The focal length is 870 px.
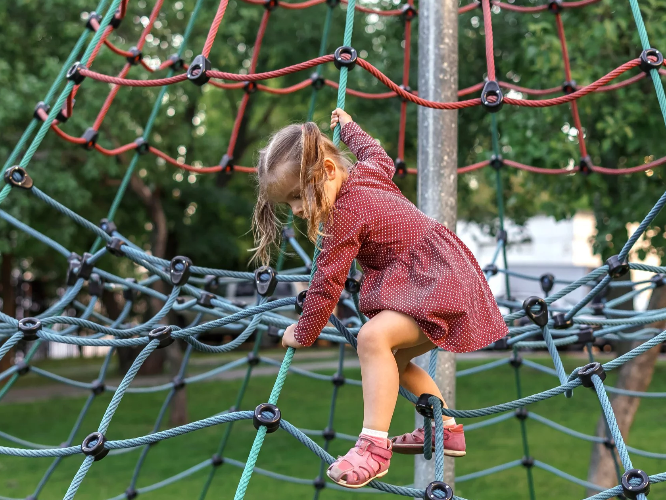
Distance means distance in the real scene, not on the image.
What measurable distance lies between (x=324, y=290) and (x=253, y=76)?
76 cm

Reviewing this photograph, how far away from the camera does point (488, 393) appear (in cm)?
1089

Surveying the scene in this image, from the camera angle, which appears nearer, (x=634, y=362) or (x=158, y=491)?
(x=634, y=362)

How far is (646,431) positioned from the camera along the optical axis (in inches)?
327

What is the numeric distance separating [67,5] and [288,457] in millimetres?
4382

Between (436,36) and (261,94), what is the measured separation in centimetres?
952

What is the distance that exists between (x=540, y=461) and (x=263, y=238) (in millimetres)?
5580

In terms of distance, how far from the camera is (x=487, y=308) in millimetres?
2301

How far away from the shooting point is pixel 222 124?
47.9 ft

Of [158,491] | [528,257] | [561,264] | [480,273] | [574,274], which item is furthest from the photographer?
[528,257]

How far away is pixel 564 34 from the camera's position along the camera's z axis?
14.7 ft

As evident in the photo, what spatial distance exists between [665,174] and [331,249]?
12.6 feet

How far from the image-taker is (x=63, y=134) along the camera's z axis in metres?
3.19

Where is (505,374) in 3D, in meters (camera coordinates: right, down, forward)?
(2.64, 1.90, 13.38)

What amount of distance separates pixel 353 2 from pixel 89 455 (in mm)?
1379

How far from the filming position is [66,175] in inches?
277

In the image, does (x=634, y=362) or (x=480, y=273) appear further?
(x=634, y=362)

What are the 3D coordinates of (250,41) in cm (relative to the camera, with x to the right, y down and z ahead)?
(-92, -232, 955)

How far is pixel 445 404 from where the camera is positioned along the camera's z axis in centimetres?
283

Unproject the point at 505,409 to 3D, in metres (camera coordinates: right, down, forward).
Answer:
(0.42, 0.39, 2.14)

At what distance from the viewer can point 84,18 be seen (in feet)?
13.6

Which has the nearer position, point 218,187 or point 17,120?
point 17,120

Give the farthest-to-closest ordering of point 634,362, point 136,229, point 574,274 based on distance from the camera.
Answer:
point 574,274 > point 136,229 > point 634,362
